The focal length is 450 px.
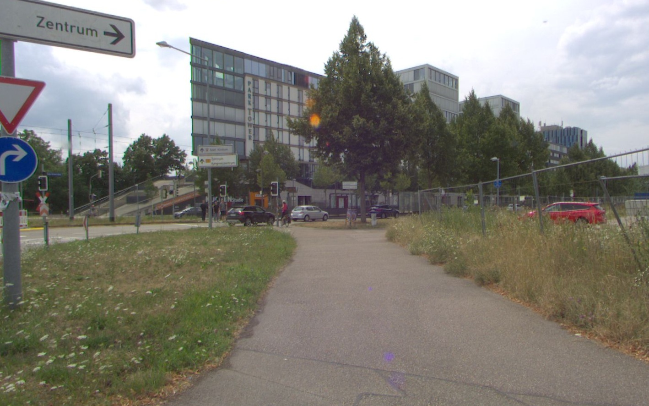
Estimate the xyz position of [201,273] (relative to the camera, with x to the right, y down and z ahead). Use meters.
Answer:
(-2.44, 1.35, 9.06)

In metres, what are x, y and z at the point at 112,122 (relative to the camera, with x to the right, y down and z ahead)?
(-15.99, -5.85, 34.87)

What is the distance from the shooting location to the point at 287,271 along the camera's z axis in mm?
10455

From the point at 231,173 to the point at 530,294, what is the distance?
63505 millimetres

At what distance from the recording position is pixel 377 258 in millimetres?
12108

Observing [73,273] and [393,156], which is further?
[393,156]

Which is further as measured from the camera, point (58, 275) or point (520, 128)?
point (520, 128)

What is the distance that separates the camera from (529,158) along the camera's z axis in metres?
51.9

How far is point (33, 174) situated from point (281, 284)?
4.32m

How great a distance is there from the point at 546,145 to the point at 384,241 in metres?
44.6

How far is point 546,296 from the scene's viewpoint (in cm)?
567

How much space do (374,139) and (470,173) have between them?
19880 mm

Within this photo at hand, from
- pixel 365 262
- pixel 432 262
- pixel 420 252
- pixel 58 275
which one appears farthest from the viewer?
pixel 420 252

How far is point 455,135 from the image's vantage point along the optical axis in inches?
1599

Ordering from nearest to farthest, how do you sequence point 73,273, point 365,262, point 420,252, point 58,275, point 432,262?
1. point 58,275
2. point 73,273
3. point 432,262
4. point 365,262
5. point 420,252

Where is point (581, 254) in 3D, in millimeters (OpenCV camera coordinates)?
(3828, 733, 6505)

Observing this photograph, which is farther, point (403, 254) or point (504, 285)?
point (403, 254)

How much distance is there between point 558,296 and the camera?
209 inches

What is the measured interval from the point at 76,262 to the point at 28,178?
172 inches

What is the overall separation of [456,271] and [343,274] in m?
2.35

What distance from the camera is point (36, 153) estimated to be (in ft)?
20.8

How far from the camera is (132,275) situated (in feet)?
29.3

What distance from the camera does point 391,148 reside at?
115ft
